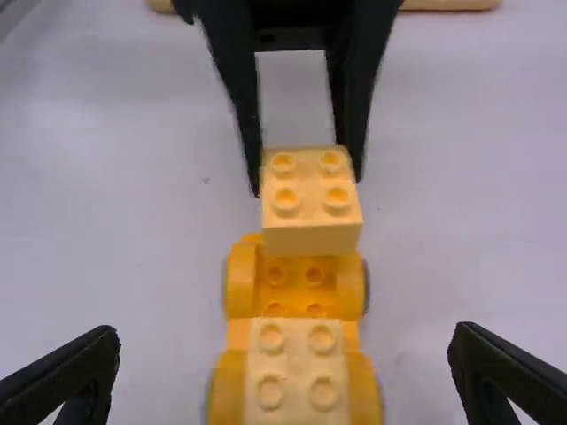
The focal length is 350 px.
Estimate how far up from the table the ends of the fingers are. approximately 5.9 cm
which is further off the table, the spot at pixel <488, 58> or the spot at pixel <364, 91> the spot at pixel <364, 91>
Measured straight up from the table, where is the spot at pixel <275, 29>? approximately 8.4 cm
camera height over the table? approximately 15.6 cm
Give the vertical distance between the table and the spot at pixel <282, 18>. approximately 8.8 cm
